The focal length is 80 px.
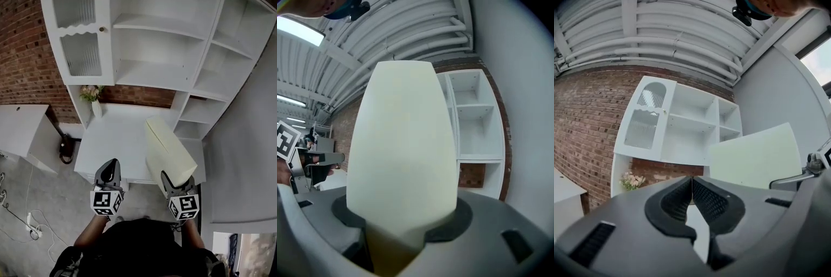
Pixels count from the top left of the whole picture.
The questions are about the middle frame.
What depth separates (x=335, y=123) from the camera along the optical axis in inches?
77.84

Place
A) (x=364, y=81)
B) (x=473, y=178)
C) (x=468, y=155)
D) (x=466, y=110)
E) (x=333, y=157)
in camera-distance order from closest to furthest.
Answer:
(x=333, y=157) < (x=468, y=155) < (x=466, y=110) < (x=473, y=178) < (x=364, y=81)

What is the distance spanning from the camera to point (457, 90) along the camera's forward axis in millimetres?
730

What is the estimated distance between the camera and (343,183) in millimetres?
827

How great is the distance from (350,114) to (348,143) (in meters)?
0.764

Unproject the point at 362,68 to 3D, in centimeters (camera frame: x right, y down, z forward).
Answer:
(-79.8, -113.3, 87.9)

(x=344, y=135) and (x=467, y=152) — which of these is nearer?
(x=467, y=152)

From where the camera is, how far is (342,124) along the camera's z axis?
1702 mm

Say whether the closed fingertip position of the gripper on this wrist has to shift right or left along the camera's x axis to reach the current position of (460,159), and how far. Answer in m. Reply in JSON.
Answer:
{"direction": "right", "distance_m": 0.284}

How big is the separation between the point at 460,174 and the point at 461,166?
7.3cm

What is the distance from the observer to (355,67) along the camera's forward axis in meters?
1.000

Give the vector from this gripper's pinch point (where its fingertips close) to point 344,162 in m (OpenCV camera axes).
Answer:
(-1.562, 0.527, 1.299)

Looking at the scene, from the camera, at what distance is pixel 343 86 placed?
1.111m

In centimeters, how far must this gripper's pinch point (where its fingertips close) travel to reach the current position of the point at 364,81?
183.6

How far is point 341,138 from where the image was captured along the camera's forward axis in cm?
159.7

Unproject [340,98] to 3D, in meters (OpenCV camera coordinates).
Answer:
(-1.938, -1.088, 1.460)

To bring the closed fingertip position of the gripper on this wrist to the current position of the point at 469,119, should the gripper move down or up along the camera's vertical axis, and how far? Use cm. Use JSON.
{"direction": "up", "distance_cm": 21.5}

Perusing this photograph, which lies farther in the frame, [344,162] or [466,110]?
[344,162]

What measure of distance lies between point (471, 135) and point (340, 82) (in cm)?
289.6

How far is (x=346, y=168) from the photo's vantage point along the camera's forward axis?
1340 millimetres

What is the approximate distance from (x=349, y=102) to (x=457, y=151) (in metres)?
2.712

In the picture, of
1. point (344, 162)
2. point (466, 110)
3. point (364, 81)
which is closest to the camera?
point (466, 110)

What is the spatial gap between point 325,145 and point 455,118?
9.323ft

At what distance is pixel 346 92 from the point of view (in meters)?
1.312

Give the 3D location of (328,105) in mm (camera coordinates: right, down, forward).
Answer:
(-2643, -1047, 1574)

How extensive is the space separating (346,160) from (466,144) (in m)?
2.081

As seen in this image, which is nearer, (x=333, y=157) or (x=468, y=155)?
(x=333, y=157)
